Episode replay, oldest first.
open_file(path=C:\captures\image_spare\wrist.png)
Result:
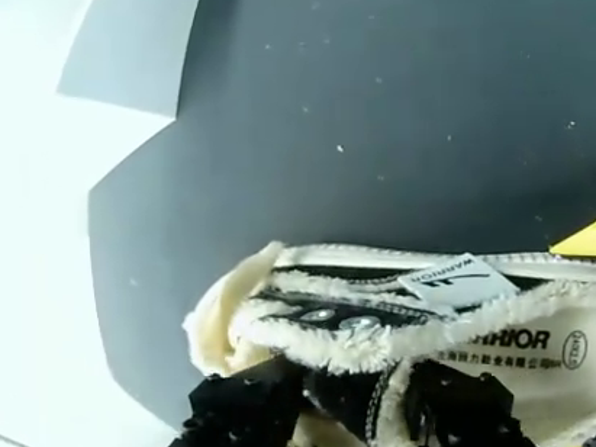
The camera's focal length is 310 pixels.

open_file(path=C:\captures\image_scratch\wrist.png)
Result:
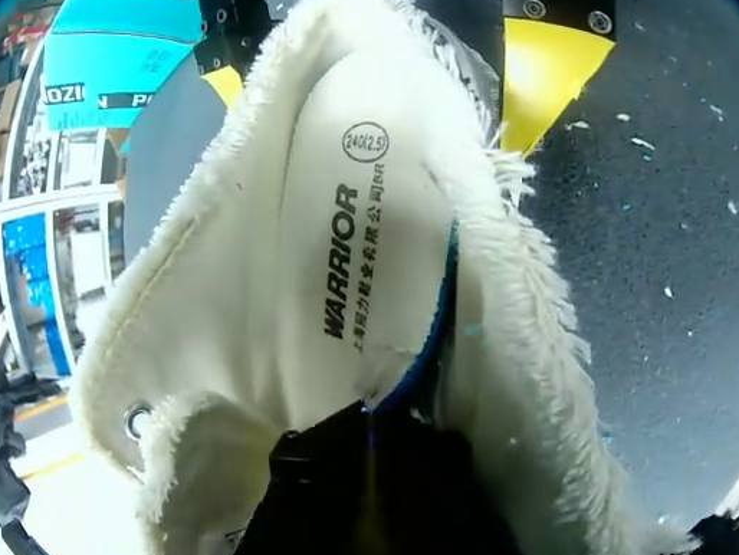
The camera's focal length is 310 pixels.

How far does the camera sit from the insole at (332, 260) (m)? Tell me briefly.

0.094 m, roughly.

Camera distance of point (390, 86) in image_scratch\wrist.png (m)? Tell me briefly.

0.081 m.

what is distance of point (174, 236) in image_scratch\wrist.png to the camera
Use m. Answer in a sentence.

Point (174, 236) in image_scratch\wrist.png sits about 0.065 m away.

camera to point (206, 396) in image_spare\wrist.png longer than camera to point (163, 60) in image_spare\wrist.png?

No

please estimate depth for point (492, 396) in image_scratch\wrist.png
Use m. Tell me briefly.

Roughly 0.066 m from the viewpoint.

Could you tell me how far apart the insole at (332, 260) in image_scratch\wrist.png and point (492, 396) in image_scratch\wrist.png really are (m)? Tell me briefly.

Roughly 0.060 m.

